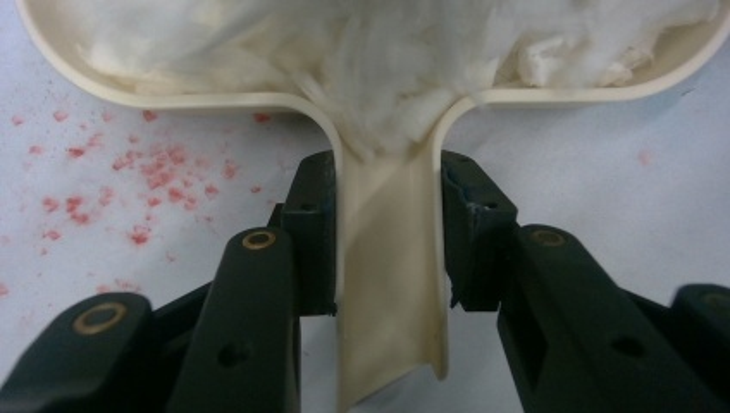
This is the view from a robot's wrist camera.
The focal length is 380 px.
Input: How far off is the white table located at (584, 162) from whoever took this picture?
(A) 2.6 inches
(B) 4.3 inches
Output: B
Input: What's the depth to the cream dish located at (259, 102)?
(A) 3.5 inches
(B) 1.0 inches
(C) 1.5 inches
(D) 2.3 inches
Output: A
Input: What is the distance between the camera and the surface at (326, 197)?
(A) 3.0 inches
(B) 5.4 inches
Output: A
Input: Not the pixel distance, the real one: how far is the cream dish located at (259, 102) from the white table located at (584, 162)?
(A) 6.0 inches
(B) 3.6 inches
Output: B
